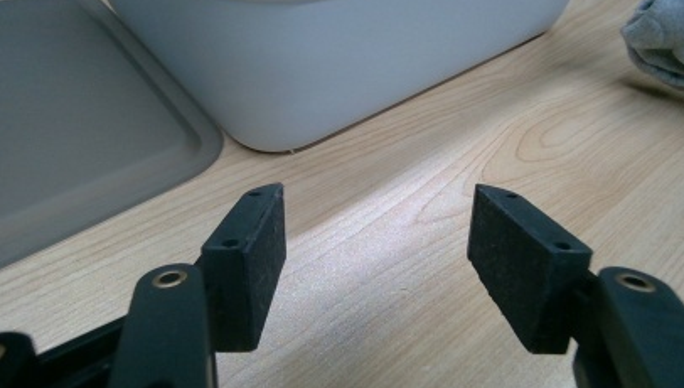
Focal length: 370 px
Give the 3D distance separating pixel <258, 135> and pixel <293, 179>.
2.6 cm

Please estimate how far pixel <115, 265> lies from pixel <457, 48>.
20.6 cm

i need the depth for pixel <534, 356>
12.6 cm

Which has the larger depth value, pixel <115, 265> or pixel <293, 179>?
pixel <293, 179>

